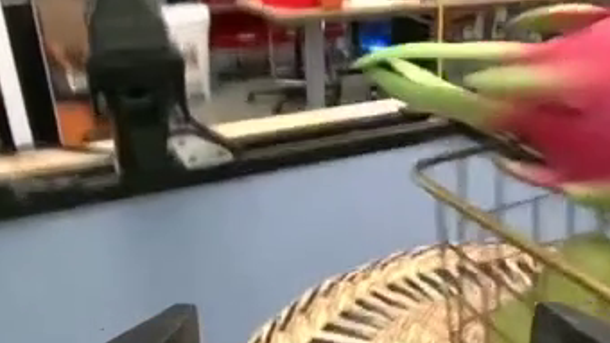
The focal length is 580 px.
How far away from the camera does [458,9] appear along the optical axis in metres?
2.63

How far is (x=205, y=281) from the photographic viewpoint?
0.41 metres

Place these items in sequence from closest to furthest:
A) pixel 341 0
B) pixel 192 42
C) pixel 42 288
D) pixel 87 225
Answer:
pixel 42 288, pixel 87 225, pixel 341 0, pixel 192 42

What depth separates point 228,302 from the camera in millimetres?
388

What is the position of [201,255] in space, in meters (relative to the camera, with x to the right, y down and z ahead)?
(-0.081, 0.066, 0.450)

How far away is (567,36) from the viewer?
255mm

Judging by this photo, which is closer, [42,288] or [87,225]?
[42,288]

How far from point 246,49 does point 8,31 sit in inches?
86.90

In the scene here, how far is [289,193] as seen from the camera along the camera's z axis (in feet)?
1.82

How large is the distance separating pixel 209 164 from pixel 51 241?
0.17m

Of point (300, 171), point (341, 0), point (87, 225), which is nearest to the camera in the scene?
point (87, 225)

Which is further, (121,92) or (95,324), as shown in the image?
(121,92)

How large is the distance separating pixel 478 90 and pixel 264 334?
18.7cm

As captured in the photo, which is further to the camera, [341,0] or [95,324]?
[341,0]

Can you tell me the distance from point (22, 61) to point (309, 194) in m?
2.15

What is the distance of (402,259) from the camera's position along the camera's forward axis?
0.42 meters

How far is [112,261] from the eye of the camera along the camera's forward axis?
44.6cm

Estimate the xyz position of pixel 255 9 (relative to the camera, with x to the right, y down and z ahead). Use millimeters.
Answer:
(-217, -701, 2616)

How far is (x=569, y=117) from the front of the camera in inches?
9.31

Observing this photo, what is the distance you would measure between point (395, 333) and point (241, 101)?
346.6 cm

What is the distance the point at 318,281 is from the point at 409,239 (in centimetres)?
9.5

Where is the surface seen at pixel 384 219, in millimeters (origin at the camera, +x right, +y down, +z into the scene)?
(68, 42, 496)

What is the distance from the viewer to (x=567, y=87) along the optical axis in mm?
234
